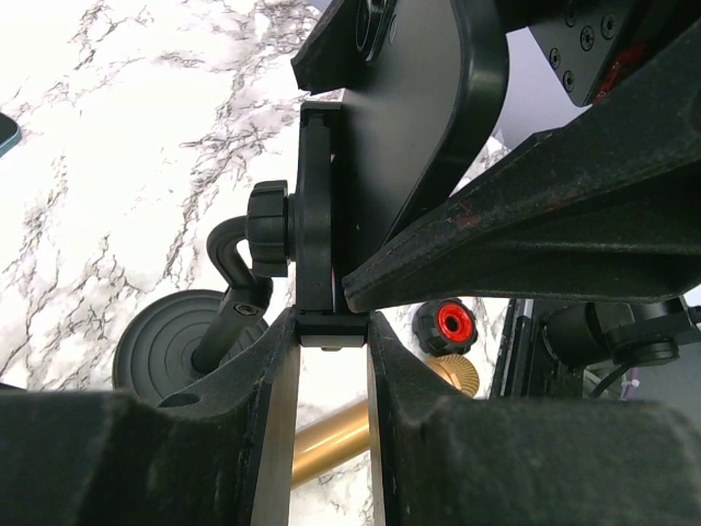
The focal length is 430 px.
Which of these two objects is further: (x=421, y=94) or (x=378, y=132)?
(x=378, y=132)

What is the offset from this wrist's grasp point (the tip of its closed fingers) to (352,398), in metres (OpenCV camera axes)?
(0.005, 0.087, 0.200)

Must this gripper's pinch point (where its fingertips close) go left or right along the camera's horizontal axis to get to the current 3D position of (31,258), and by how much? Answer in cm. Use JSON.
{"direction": "left", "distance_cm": 21.6}

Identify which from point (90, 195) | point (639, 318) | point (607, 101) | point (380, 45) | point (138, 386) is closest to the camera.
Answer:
point (607, 101)

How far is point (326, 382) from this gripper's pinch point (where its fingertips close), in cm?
21.1

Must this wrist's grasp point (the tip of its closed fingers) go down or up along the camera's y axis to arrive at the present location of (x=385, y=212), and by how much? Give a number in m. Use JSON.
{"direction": "up", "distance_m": 0.032}

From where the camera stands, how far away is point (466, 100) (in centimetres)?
6.7

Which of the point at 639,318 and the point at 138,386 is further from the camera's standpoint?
the point at 639,318

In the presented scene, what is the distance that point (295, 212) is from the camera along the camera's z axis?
0.142 m

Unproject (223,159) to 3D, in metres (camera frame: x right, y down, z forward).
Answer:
(-0.119, -0.100, 0.392)

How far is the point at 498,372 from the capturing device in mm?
424

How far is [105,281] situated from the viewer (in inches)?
12.09

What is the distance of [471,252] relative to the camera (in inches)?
3.56

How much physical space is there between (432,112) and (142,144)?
0.355 m

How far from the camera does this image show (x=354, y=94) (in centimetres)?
13.3

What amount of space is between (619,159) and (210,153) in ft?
1.237

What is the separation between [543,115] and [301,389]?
0.504 metres

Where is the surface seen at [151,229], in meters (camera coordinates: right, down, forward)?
(-0.159, -0.030, 0.337)

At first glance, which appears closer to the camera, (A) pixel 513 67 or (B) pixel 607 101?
(B) pixel 607 101

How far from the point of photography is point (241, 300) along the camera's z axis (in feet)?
0.610

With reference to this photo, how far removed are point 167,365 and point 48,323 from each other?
0.081 metres

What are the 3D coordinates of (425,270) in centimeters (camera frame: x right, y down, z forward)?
(1.6, 0.0, 9.4)

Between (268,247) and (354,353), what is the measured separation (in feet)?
0.790

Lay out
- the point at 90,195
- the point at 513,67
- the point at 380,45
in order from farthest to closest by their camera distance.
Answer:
the point at 513,67 > the point at 90,195 > the point at 380,45

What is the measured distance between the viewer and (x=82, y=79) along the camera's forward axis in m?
0.365

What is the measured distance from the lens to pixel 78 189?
32.6 centimetres

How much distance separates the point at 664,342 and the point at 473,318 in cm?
15.3
